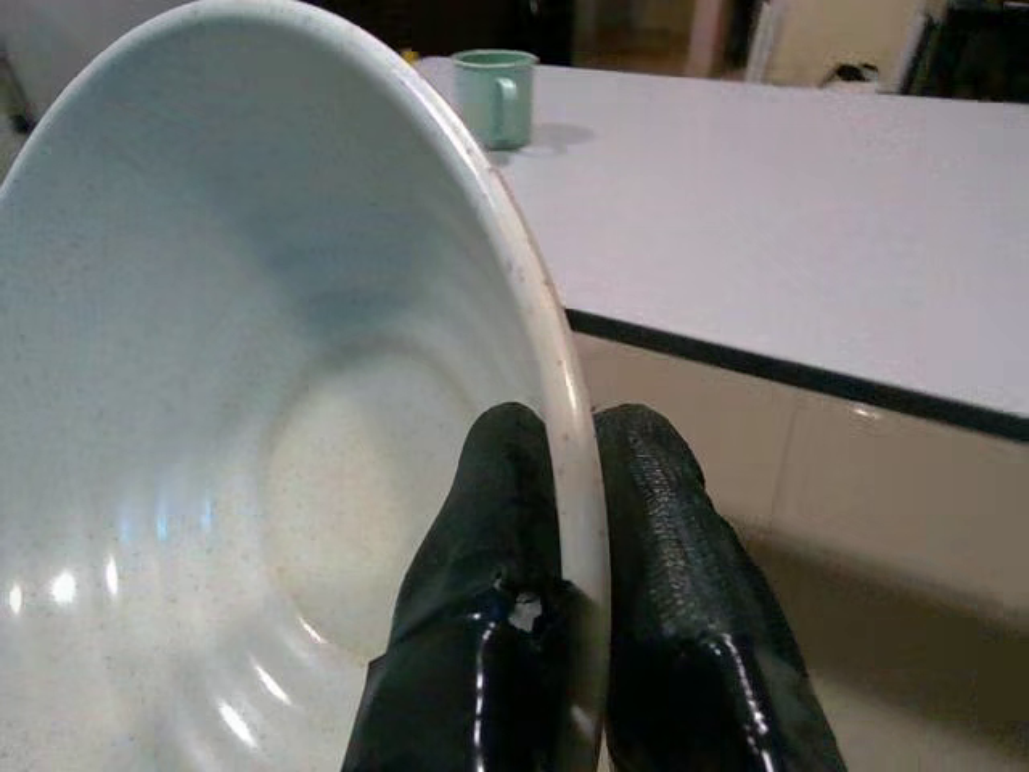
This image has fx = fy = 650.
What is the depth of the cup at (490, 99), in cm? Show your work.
True size ≈ 6.3 cm
Endpoints: (459, 99), (531, 99)
Apparent size = 531 − 459 = 72 px
Distance = focal length × true size / apparent size = 650 × 6.3 / 72 = 56.9 cm
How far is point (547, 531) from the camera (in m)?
0.067
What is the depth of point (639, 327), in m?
0.353
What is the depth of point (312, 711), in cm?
12.8
